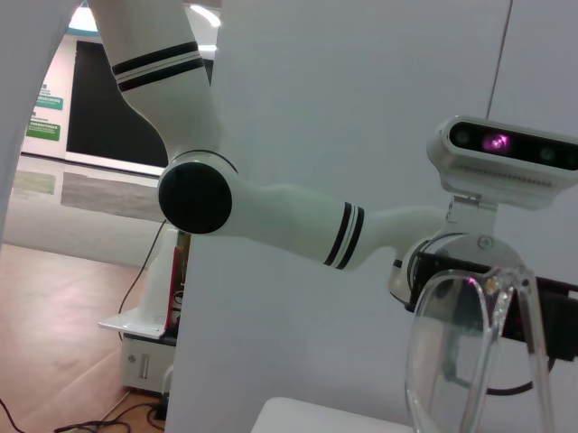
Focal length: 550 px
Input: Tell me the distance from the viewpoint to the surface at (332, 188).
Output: 0.76 m
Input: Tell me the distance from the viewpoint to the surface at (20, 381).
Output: 2.09 m
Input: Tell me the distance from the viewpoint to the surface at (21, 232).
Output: 3.67 m
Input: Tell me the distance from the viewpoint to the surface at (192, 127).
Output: 0.43 m
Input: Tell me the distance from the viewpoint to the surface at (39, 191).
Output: 4.40 m
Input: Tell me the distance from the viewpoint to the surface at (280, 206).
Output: 0.45 m
